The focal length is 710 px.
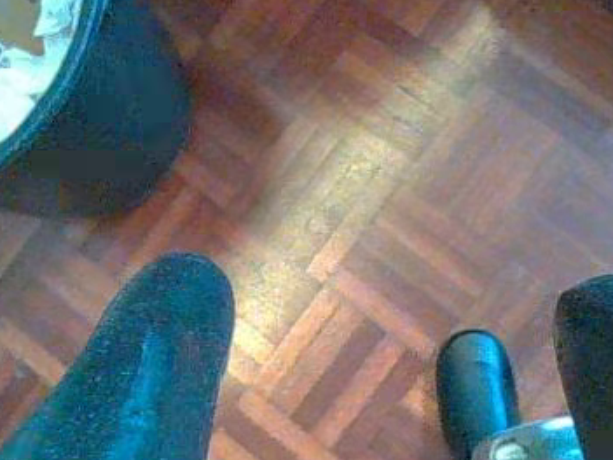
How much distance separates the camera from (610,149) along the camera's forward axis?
64.9cm

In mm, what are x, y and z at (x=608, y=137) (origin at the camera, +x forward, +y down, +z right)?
(651, -87, 284)

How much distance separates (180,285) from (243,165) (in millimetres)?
618

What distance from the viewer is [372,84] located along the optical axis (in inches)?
27.24

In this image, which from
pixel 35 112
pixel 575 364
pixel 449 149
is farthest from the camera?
pixel 449 149

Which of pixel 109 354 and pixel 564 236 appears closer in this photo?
pixel 109 354

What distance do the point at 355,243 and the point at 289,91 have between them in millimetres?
165

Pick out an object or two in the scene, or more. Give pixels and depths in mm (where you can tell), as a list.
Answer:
- dark bin (114, 105)
- parquet floor (357, 175): 683 mm

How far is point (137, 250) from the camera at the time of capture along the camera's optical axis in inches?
27.79

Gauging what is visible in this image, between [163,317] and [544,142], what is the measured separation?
0.634m

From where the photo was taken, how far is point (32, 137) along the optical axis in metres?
0.426

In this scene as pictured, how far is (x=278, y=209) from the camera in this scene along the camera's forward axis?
0.691m

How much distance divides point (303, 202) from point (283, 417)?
207 millimetres

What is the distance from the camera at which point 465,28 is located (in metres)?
0.684

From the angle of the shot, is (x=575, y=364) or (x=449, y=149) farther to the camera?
(x=449, y=149)

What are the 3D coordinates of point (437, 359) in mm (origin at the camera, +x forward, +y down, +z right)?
(650, 122, 122)

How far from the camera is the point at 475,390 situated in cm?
60.1

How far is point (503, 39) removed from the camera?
2.220 ft
